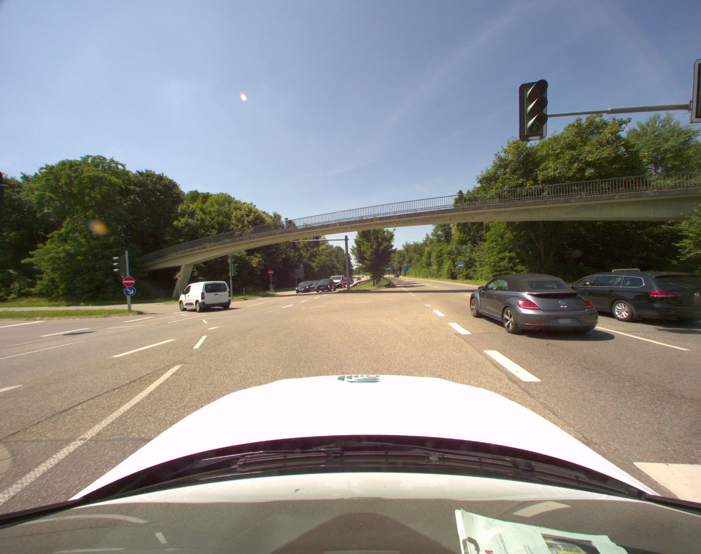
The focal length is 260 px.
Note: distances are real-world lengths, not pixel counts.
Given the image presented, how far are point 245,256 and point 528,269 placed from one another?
39.7 m

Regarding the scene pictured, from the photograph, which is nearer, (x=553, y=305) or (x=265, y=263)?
(x=553, y=305)

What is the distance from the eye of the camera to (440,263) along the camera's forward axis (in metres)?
53.7

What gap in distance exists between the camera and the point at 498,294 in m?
7.40

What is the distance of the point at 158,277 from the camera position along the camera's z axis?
133ft

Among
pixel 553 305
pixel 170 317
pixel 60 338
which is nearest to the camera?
pixel 553 305

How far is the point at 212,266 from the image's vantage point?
37173 mm

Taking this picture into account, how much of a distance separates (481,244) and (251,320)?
112ft

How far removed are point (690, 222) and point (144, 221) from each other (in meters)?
55.0

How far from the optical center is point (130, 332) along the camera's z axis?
9.51 meters

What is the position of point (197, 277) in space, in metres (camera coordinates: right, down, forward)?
(-22.37, 0.26, 37.17)

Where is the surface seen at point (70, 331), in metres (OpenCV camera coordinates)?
(-11.89, 2.32, 10.96)

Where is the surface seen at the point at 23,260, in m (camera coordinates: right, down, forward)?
(-45.14, -2.00, 35.67)

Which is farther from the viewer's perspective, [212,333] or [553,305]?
[212,333]

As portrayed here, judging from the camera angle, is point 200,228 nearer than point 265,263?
Yes

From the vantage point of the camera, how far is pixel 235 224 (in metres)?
44.3

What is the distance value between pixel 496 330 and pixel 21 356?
12466mm

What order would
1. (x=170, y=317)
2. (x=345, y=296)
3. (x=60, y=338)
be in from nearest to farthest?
(x=60, y=338), (x=170, y=317), (x=345, y=296)

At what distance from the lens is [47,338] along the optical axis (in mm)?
9605

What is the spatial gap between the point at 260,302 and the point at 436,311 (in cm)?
1543

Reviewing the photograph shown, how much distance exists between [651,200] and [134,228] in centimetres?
5687

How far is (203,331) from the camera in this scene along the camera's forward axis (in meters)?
8.36

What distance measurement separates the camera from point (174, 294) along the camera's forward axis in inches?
1338
